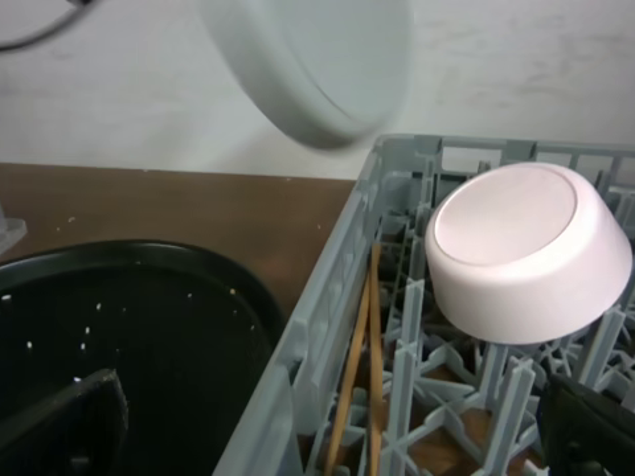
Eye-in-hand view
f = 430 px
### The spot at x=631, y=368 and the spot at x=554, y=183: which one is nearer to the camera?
spot at x=554, y=183

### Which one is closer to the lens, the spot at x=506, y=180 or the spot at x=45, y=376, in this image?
spot at x=506, y=180

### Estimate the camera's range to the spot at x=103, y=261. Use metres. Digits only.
0.442

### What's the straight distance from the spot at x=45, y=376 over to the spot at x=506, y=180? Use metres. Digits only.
0.356

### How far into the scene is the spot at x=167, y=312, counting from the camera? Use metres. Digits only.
0.379

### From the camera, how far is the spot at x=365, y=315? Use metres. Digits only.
0.342

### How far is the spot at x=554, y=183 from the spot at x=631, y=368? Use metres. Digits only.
0.153

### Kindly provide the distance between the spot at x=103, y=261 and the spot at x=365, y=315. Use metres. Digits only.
0.278

